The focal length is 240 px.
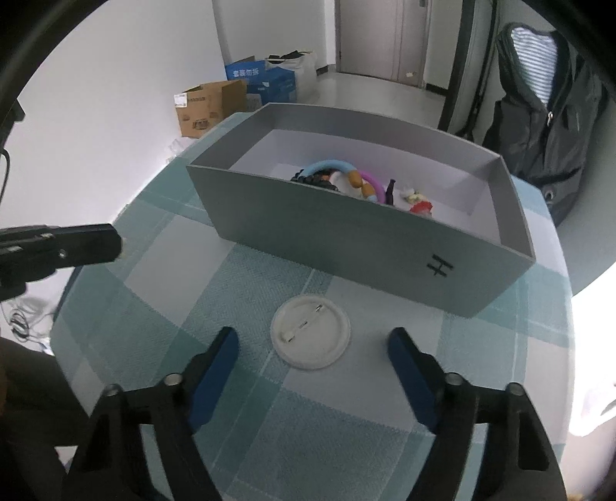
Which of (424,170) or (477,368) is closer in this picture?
(477,368)

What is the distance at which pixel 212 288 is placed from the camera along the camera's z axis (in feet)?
0.453

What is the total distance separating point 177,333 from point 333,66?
2.548 m

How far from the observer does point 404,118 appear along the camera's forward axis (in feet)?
3.716

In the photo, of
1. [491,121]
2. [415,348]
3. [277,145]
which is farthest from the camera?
[491,121]

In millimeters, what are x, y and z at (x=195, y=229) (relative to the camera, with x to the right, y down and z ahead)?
(-92, -28, 164)

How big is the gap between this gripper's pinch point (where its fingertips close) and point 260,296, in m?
0.038

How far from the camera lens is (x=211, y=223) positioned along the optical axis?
0.548ft

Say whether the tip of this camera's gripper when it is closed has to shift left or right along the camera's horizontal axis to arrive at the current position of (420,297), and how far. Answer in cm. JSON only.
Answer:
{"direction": "right", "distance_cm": 5.8}

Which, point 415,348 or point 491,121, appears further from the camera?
point 491,121

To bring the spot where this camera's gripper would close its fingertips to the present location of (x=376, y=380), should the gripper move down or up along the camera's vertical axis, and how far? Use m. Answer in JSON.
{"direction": "down", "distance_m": 0.020}

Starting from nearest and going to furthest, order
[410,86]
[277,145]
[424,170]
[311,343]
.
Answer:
[311,343] < [424,170] < [277,145] < [410,86]

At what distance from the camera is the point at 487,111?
736 mm

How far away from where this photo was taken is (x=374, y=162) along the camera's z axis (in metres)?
0.166

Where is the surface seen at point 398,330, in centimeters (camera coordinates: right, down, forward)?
(3.8, 2.9, 10.3)

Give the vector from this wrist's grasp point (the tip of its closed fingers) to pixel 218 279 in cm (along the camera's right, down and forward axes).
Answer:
(-6.2, -2.9, 1.2)

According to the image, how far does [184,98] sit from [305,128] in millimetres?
878

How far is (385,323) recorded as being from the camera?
0.403 ft

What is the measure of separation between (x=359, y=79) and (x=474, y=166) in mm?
2177

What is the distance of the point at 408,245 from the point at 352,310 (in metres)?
0.050

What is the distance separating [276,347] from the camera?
11.6cm

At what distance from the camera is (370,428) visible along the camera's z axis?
0.307 ft

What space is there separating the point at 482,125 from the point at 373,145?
4.015 feet

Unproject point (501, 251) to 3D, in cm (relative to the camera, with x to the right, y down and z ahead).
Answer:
(7.5, -0.6, 7.4)

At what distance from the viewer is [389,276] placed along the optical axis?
4.69 inches
